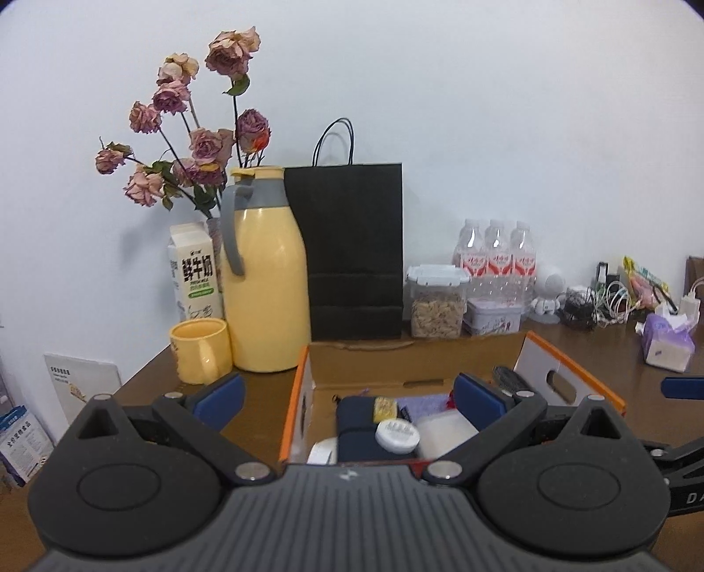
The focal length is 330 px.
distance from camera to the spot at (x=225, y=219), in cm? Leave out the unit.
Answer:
40.0
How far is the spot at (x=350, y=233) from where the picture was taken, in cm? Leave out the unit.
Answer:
58.7
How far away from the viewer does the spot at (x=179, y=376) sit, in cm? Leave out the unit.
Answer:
45.3
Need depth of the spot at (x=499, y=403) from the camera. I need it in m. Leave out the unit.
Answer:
0.100
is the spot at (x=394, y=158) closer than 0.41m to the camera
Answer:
No
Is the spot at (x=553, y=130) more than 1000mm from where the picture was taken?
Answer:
No
